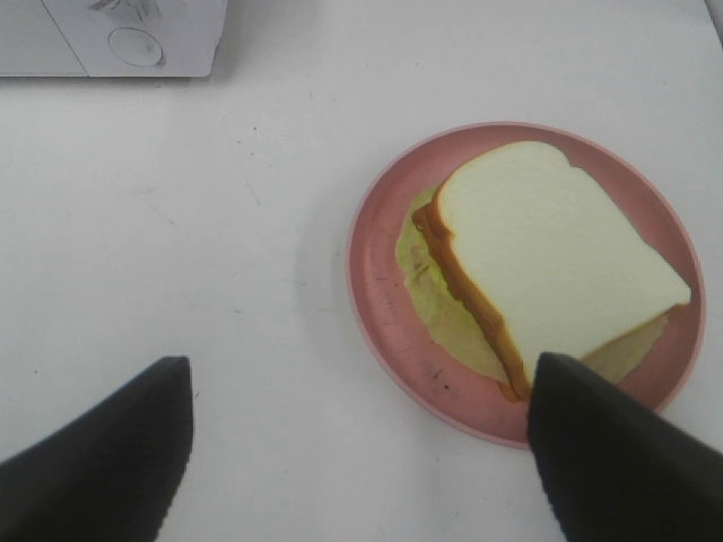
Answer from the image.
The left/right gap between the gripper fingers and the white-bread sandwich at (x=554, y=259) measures 109 millimeters to the right.
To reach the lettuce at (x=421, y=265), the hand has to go right.
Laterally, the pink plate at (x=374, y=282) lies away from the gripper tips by 13 millimeters to the right.
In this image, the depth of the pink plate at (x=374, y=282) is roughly 354 millimeters.
